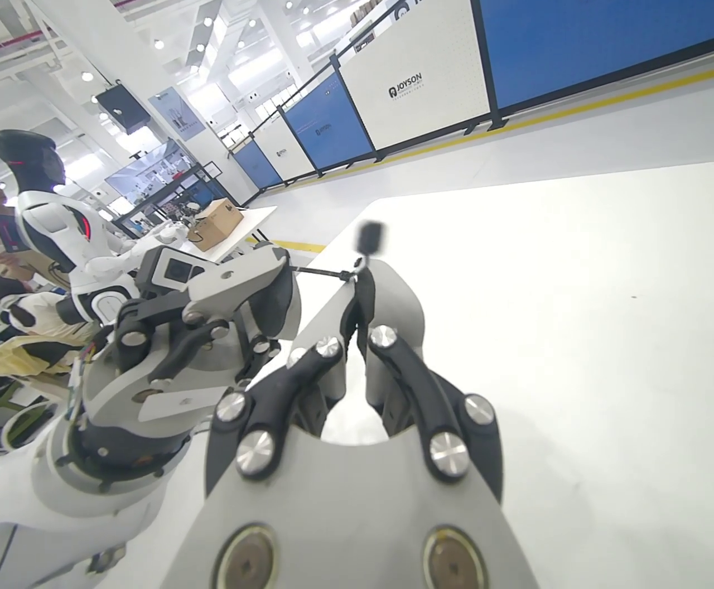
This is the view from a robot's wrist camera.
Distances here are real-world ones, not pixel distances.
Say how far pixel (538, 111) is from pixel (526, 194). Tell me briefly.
Pixel (538, 111) and pixel (526, 194) sit about 222cm from each other.
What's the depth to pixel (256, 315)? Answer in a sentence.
The distance between the camera and pixel (256, 315) comes out to 14cm.
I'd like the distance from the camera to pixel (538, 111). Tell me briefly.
By my estimate, pixel (538, 111) is 197cm from the camera.
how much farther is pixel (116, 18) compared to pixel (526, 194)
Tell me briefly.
Depth-wise, pixel (116, 18) exceeds pixel (526, 194) by 251cm.
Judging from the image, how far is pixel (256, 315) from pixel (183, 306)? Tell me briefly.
Pixel (183, 306) lies at a distance from pixel (256, 315) of about 3cm.
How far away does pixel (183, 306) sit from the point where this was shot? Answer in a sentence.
Seen from the camera, pixel (183, 306) lies at a depth of 12cm.
